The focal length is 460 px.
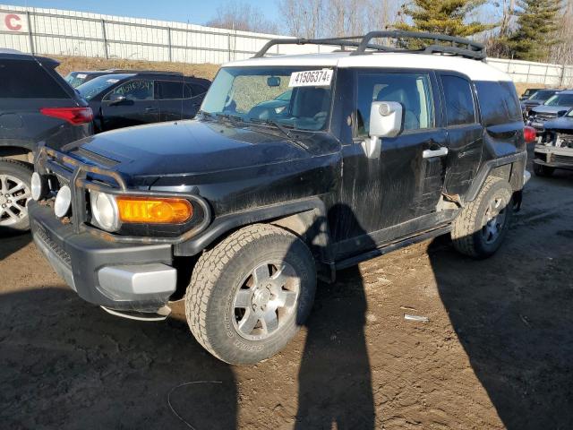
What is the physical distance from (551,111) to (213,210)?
15347 millimetres

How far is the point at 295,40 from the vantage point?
4363mm

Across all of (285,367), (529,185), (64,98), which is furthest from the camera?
(529,185)

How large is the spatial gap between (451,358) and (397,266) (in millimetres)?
1607

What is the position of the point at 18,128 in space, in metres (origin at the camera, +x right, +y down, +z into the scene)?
(-2.88, -0.93, 4.93)

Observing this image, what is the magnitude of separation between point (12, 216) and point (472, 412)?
4.79 meters

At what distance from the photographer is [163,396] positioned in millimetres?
2766

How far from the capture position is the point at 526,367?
3184mm

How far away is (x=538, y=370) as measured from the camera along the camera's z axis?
316 cm

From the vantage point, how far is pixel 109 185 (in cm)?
266

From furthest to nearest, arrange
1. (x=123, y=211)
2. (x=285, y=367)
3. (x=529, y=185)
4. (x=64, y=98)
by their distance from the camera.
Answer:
(x=529, y=185), (x=64, y=98), (x=285, y=367), (x=123, y=211)

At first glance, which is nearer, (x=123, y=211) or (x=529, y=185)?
(x=123, y=211)

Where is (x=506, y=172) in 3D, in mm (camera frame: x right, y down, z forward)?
(2450, -474, 5113)

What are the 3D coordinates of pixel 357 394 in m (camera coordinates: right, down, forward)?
(0.44, 1.11, 2.85)

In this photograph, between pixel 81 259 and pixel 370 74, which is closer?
pixel 81 259

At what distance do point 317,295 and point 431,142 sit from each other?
5.44ft

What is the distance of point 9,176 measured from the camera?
4.90 m

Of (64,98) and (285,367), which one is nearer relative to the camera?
(285,367)

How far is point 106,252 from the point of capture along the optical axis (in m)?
2.58

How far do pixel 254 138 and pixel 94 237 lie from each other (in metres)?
1.25

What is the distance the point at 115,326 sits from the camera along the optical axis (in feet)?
11.3

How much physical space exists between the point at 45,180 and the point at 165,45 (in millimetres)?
27105

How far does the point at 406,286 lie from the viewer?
14.2 feet
